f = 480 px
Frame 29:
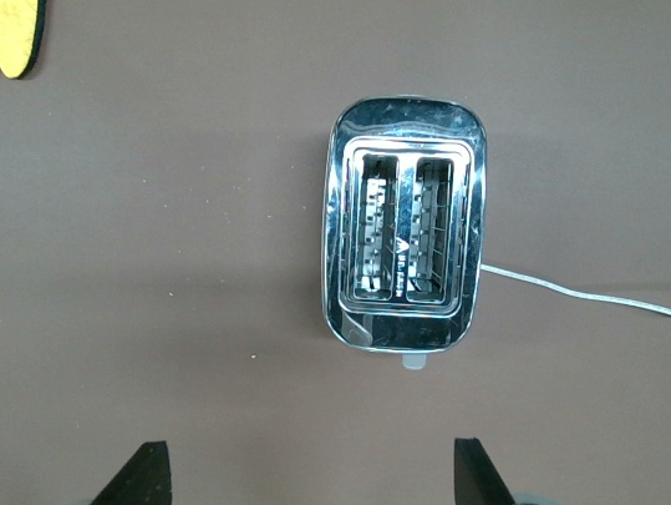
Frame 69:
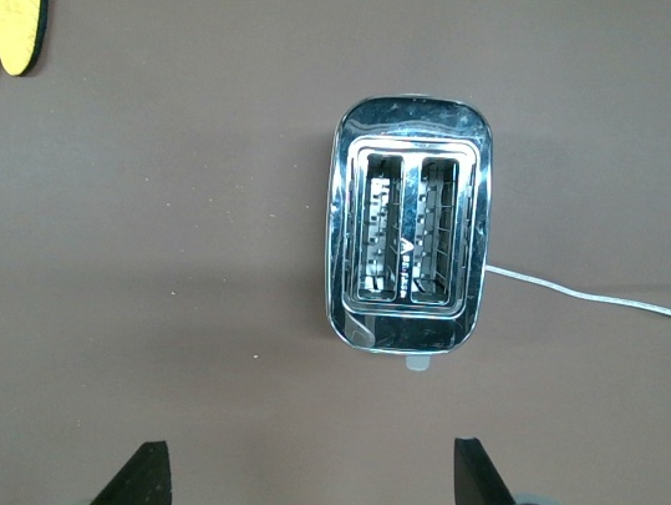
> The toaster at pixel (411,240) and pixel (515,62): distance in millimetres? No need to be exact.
306 mm
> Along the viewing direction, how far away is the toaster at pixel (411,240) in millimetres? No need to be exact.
462 mm
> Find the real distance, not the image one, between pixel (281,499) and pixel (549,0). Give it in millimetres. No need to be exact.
753 mm
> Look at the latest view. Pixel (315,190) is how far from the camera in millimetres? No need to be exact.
637 mm
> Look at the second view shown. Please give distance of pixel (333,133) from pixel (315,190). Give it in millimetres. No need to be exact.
77 mm
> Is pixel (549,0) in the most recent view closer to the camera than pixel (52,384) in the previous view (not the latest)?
yes
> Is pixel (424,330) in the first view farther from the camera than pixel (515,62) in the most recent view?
no
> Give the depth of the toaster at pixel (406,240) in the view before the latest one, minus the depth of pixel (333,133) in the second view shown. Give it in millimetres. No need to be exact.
-163 mm
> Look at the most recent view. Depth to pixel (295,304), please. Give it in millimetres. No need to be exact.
654 mm
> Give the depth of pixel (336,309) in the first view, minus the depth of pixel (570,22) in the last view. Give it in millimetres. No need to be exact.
-118 mm
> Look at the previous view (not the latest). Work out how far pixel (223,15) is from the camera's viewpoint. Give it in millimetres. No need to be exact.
628 mm
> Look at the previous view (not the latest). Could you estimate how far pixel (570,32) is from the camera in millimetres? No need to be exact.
602 mm
